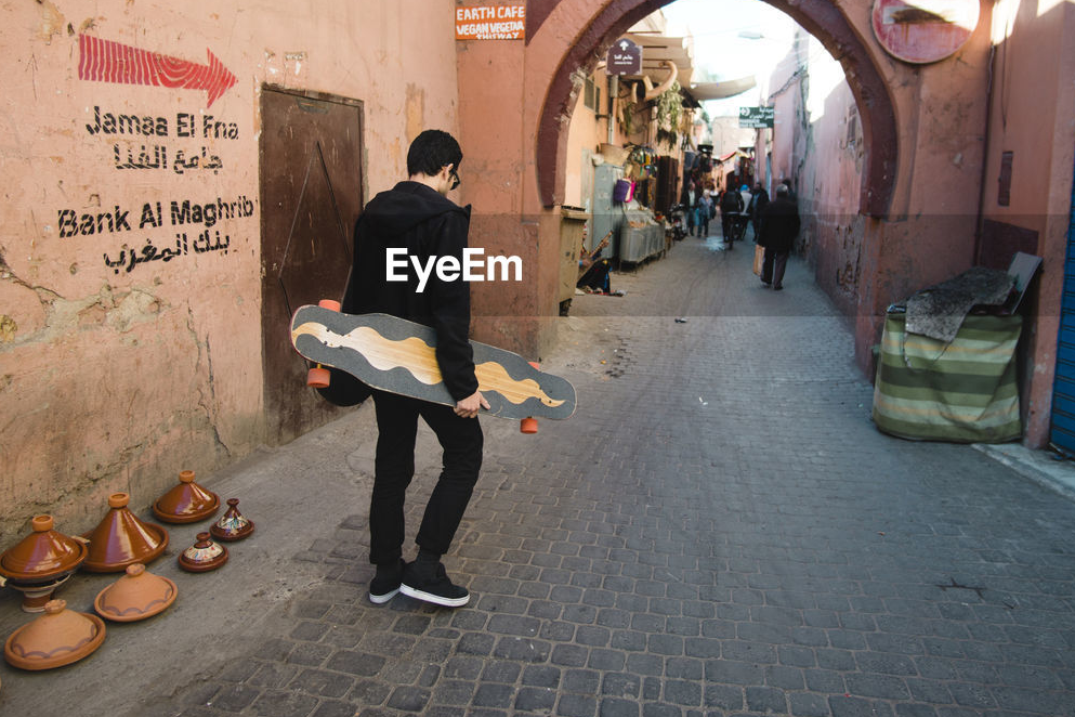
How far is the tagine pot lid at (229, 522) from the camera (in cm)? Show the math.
Edges: (238, 498), (214, 537)
Actual size ≈ 21.9 cm
Size in the image = √((238 − 214)² + (537 − 498)²) = 46 px
Focal length ≈ 750 px
Distance from the camera = focal length × actual size ÷ size in the image = 750 × 21.9 ÷ 46 = 357.1 cm
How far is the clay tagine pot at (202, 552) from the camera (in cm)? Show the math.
Edges: (210, 533), (180, 567)
Actual size ≈ 20.2 cm
Size in the image = √((210 − 180)² + (567 − 533)²) = 45 px
Distance from the camera = focal length × actual size ÷ size in the image = 750 × 20.2 ÷ 45 = 336.7 cm
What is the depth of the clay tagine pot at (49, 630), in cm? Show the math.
Edges: (8, 637), (105, 637)
Actual size ≈ 34.3 cm
Size in the image = 105 − 8 = 97 px
Distance from the camera = focal length × actual size ÷ size in the image = 750 × 34.3 ÷ 97 = 265.2 cm
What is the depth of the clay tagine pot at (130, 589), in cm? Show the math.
Edges: (110, 620), (160, 575)
Actual size ≈ 26.2 cm
Size in the image = √((160 − 110)² + (620 − 575)²) = 67 px
Distance from the camera = focal length × actual size ÷ size in the image = 750 × 26.2 ÷ 67 = 293.3 cm
